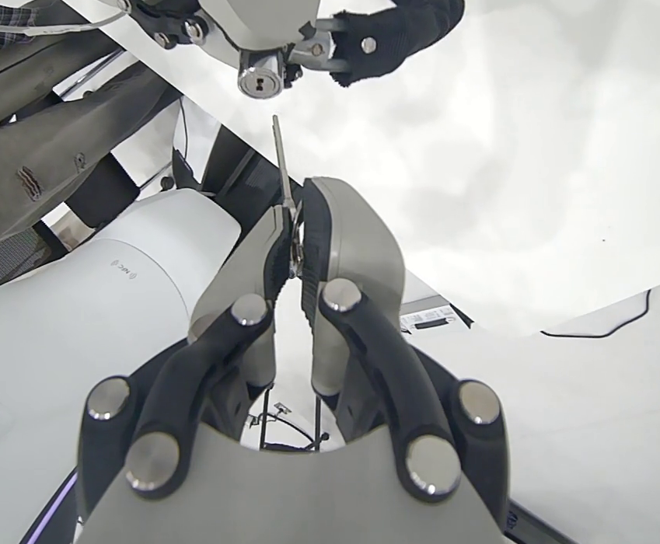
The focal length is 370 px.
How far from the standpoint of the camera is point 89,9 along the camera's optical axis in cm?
46.0

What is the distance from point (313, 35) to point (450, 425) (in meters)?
0.144

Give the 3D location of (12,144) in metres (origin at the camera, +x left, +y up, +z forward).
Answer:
(0.630, 0.242, 0.647)

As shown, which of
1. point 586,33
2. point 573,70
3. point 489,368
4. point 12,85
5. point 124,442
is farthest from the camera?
point 489,368

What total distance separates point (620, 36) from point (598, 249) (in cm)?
23.3

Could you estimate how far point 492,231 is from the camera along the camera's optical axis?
47.0 centimetres

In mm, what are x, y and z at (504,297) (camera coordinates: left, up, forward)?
(-239, -36, 537)

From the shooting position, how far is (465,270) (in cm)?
53.2

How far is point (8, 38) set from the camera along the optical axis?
0.623 m

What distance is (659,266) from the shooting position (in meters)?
0.416

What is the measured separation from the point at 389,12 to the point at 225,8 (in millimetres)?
88

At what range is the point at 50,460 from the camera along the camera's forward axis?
13.18 inches

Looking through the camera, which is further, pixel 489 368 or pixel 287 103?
pixel 489 368

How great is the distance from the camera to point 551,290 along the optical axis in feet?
1.626

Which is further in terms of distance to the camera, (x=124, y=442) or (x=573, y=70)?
(x=573, y=70)

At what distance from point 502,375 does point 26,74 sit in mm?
1963

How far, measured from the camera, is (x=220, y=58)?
156mm

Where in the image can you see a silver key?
(281, 155)

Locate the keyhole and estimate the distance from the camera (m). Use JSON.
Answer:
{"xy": [260, 84], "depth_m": 0.138}
